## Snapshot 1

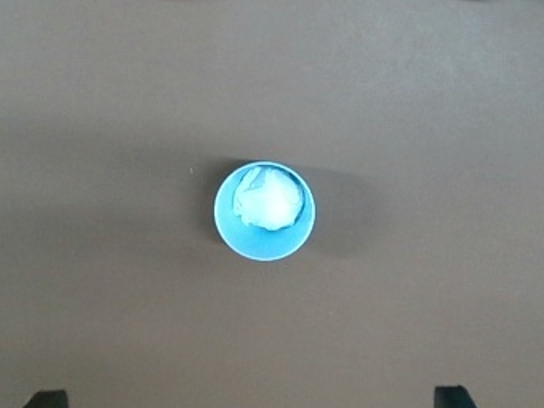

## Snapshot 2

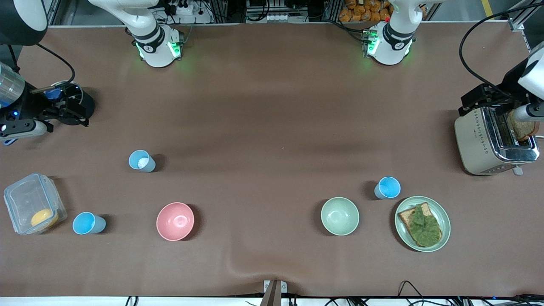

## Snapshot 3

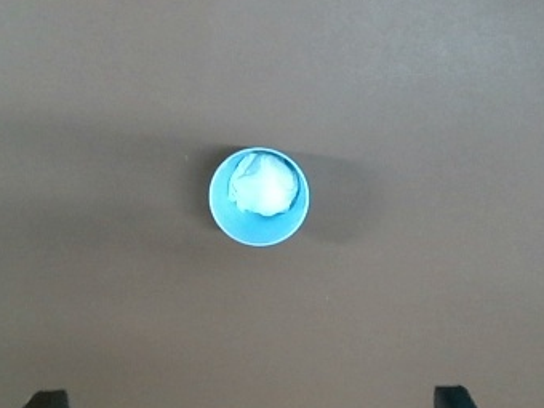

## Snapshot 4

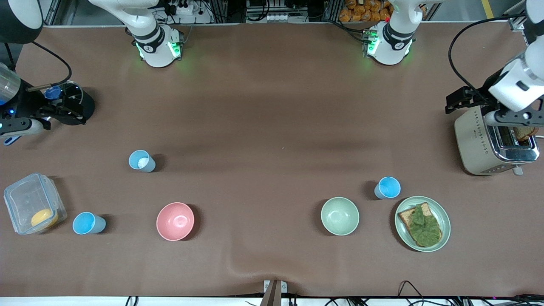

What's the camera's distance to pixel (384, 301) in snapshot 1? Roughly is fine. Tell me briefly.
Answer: About 56 cm from the camera.
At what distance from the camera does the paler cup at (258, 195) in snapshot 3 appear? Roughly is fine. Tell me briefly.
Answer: Maybe 53 cm.
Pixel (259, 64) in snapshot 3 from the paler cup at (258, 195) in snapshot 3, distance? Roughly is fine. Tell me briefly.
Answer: roughly 11 cm
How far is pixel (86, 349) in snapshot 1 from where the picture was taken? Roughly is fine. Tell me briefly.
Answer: The depth is 58 cm.
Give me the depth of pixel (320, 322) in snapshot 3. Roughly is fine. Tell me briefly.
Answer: It's 57 cm away.
